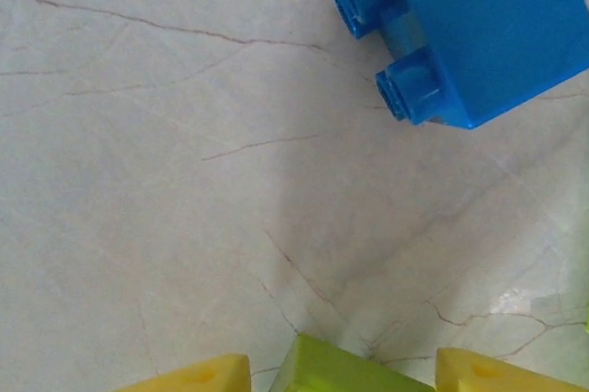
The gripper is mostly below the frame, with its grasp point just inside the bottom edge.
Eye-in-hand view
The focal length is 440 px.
What distance lies between the blue brick at pixel (481, 17) and the tips of the gripper?
A: 3.5 cm B: 7.2 cm
B
